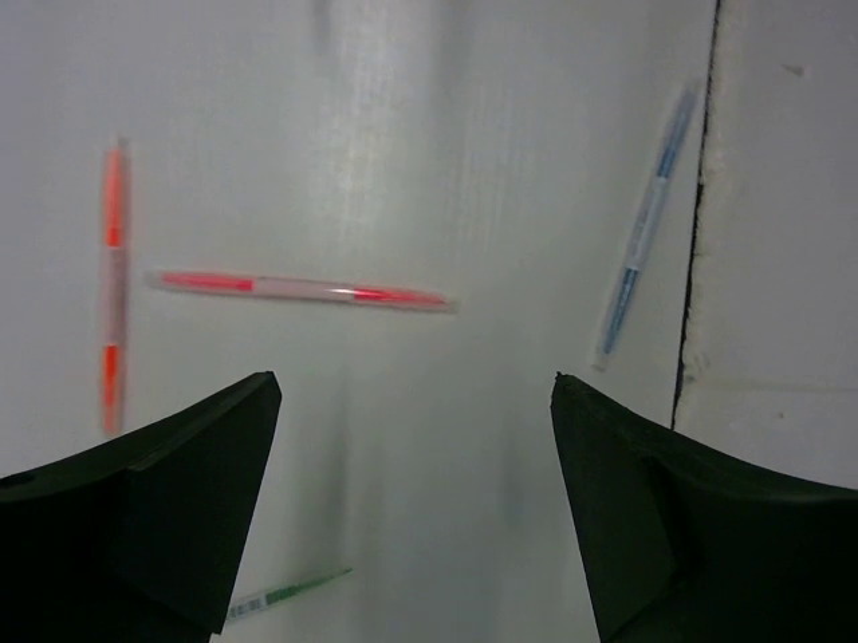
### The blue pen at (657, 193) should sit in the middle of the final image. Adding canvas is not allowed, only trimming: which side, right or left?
left

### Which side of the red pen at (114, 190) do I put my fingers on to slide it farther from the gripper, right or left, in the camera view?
right

